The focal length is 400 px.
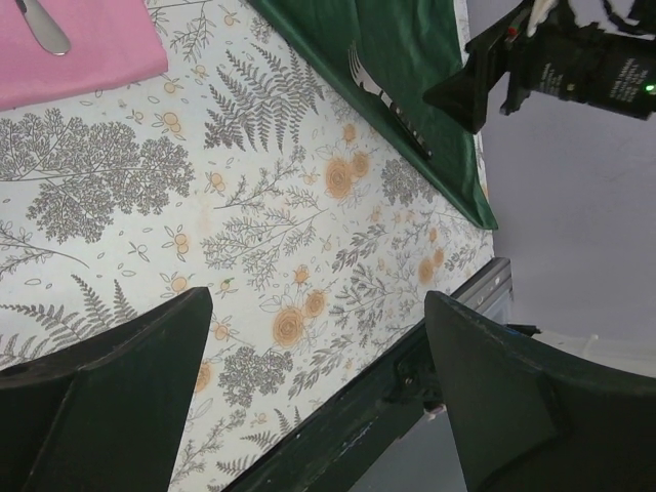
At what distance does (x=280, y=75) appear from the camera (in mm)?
389

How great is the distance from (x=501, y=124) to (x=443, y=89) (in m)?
0.35

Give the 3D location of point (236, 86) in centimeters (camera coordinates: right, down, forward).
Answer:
(-7.4, -14.5, 35.6)

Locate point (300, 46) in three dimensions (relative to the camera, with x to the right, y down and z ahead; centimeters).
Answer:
(-1.9, -20.2, 39.8)

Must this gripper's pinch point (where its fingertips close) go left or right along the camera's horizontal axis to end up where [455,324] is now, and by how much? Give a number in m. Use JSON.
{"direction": "right", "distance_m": 0.041}

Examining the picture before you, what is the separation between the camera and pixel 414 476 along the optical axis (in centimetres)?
59.8

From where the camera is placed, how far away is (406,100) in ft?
1.74

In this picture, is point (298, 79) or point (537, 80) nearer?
point (537, 80)

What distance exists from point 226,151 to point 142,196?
0.276ft

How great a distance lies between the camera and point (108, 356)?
0.08m

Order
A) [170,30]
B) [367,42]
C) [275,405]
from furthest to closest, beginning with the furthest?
[367,42] → [275,405] → [170,30]

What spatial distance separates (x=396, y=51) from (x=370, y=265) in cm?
27.6

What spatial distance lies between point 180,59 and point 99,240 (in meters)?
0.16

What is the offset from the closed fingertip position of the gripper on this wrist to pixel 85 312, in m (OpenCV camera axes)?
(-0.164, 0.026, 0.132)

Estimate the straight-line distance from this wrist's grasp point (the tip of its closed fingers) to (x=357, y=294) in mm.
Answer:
340

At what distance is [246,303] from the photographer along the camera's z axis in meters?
0.38

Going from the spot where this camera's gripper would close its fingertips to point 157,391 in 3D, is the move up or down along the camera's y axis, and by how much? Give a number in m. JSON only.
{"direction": "down", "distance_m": 0.019}

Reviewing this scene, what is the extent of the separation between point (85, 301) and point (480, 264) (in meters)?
0.62

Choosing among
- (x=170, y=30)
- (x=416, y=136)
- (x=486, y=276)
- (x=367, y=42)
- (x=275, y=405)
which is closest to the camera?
(x=170, y=30)

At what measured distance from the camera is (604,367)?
79 millimetres

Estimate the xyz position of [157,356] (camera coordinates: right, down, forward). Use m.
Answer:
(-0.042, 0.027, 0.103)

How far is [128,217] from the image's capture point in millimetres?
299

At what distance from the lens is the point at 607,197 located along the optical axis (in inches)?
24.92

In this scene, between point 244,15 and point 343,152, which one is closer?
point 244,15

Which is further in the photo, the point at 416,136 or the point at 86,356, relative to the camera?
the point at 416,136

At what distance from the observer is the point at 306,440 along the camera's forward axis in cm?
43.9

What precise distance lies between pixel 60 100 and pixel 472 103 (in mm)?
347
